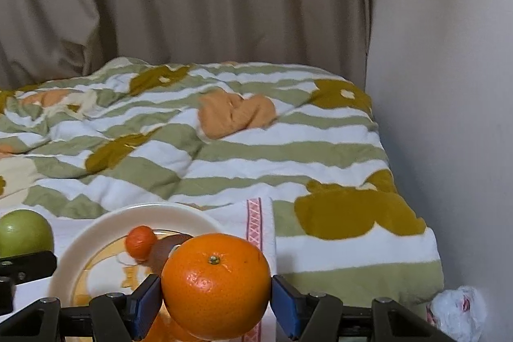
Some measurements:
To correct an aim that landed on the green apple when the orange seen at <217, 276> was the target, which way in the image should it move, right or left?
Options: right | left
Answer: right
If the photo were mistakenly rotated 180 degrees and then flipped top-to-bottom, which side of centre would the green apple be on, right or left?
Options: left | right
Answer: right
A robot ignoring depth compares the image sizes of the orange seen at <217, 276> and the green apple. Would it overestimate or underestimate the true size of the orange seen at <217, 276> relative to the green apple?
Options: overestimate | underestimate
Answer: overestimate
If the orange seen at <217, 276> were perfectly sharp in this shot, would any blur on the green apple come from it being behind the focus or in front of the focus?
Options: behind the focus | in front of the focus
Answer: behind the focus
